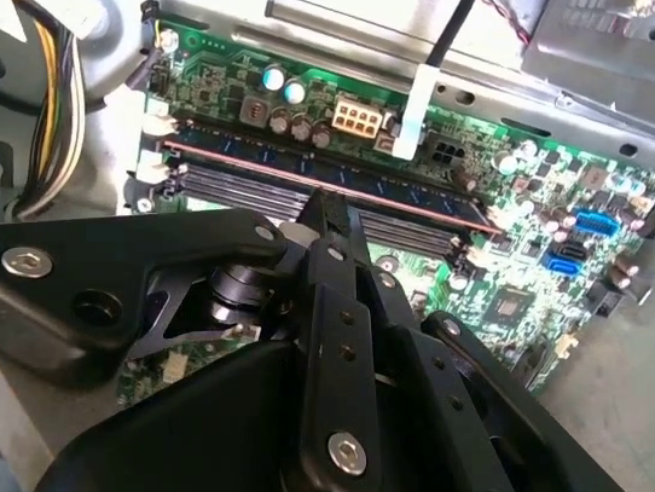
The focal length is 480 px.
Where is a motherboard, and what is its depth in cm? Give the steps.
Location: (513, 230)
Edge pixels: (148, 103), (644, 298)
Size in the image = sqrt((644 - 148)**2 + (298 - 103)**2) = 533 px
Actual size ~ 24.7 cm
Distance from the camera = focal length * actual size / size in the image = 480 * 24.7 / 533 = 22.2 cm
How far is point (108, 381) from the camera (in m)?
0.069
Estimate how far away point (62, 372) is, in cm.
6.4
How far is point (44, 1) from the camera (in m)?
0.154
